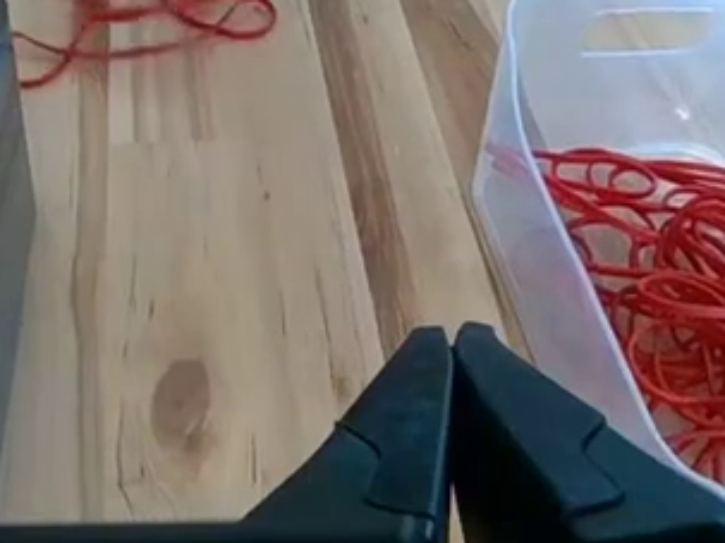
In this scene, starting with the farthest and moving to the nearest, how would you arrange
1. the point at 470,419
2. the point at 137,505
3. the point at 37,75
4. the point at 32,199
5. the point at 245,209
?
the point at 37,75
the point at 245,209
the point at 32,199
the point at 137,505
the point at 470,419

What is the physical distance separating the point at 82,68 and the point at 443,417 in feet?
0.93

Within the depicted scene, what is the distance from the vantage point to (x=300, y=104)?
1.041 ft

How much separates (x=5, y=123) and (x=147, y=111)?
0.09m

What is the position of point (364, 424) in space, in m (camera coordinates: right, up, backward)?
(0.000, -0.014, -0.073)

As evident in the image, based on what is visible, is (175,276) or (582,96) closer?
(175,276)

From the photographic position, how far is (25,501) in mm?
218

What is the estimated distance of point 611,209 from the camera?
30.2cm

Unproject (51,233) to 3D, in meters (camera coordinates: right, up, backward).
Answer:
(-0.105, 0.013, -0.266)

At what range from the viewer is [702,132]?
0.34m

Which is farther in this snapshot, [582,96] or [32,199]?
[582,96]

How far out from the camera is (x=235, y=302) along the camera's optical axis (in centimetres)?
26.1

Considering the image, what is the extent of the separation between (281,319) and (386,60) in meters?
0.14

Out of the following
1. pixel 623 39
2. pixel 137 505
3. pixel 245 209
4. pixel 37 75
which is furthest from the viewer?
pixel 623 39

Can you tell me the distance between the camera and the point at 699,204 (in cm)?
29.0

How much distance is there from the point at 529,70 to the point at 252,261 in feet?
0.40

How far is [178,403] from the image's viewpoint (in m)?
0.24

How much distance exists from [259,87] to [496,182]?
0.359ft

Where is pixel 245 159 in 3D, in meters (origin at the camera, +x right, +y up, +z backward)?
(-0.045, 0.043, -0.297)

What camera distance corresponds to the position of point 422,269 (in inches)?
10.99

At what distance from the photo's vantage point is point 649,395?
0.804 ft

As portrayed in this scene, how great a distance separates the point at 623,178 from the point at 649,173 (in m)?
0.01

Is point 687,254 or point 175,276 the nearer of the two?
point 175,276
